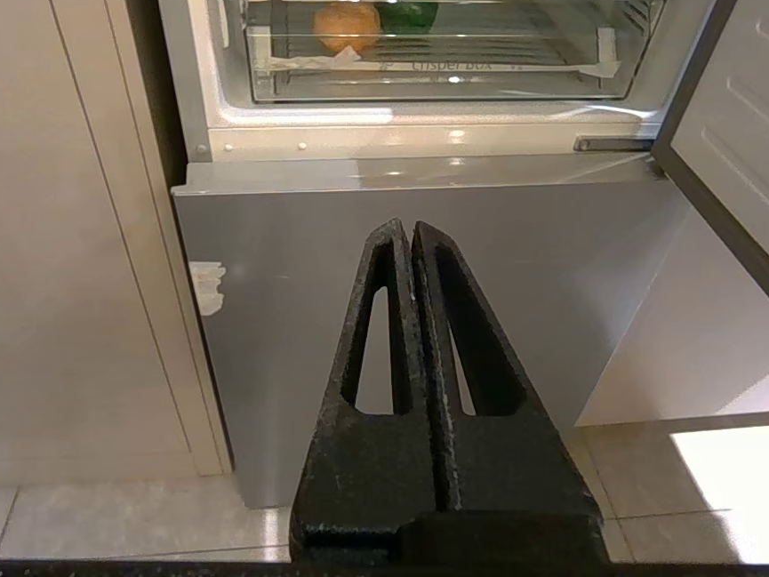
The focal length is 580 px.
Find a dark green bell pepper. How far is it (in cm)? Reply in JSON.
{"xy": [407, 9], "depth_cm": 61.5}
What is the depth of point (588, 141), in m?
0.706
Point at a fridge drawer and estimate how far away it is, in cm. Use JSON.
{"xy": [446, 76], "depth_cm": 66.9}
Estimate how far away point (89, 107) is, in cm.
63.6
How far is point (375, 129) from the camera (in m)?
0.671
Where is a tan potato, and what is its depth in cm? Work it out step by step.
Location: (346, 25)
Edge pixels: (313, 26), (380, 28)
Span in the image = sqrt((380 - 313)^2 + (28 - 26)^2) = 67 px
Physical span: about 7.3 cm
Depth = focal length * physical span / span in the image = 580 * 7.3 / 67 = 63.2 cm
